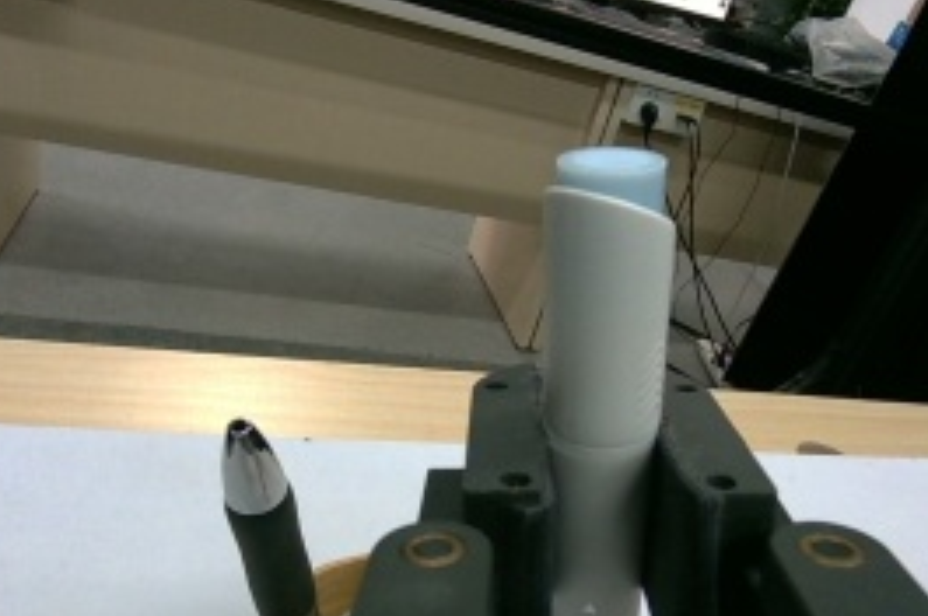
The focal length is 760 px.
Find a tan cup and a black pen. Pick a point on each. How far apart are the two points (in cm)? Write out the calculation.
Tan cup: at (337, 575), depth ≈ 19.4 cm
Black pen: at (260, 509), depth ≈ 12.1 cm
Difference in the image plane ≈ 3.0 cm
Depth difference = 19.4 - 12.1 = 7.3 cm
Straight-line distance = √(difference in the image plane² + depth difference²) = √(3.0² + 7.3²) = 7.9 cm
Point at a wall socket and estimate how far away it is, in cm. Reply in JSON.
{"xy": [677, 110], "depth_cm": 156.8}
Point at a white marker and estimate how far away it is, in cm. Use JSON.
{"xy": [607, 229], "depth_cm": 7.7}
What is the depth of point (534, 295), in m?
1.816
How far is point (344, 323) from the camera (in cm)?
175.0
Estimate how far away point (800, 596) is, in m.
0.065
